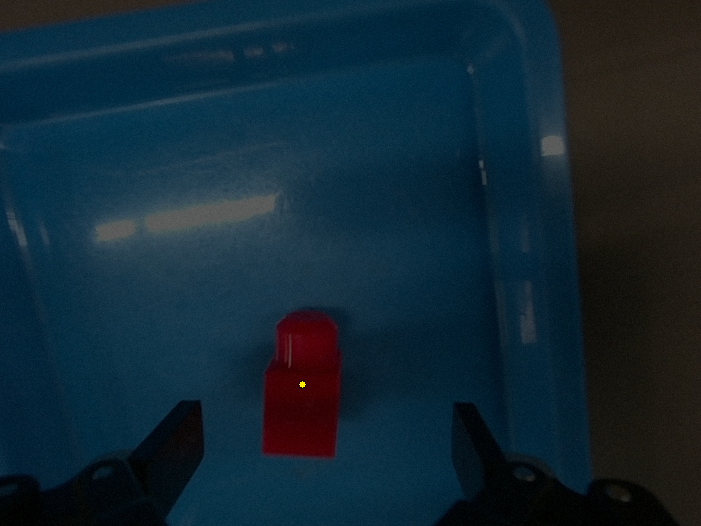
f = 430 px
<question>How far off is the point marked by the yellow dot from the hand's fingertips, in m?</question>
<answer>0.020m</answer>
